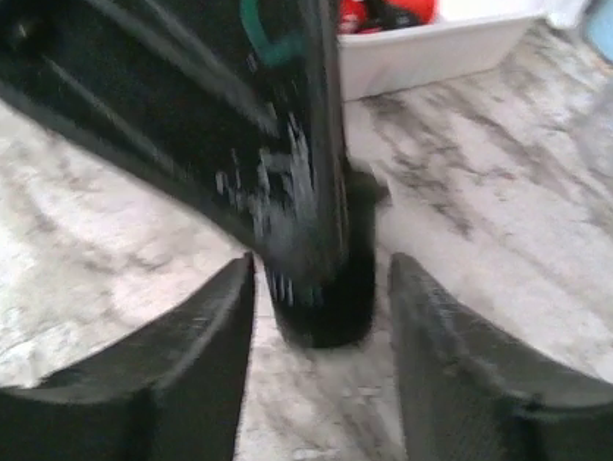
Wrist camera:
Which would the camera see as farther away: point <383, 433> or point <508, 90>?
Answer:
point <508, 90>
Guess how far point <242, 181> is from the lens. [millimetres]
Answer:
112
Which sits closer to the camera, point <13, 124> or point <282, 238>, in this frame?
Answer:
point <282, 238>
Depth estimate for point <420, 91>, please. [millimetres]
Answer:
403
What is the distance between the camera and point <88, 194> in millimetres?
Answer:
288
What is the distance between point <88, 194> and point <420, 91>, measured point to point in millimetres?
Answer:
235
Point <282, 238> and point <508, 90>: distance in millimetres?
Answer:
370
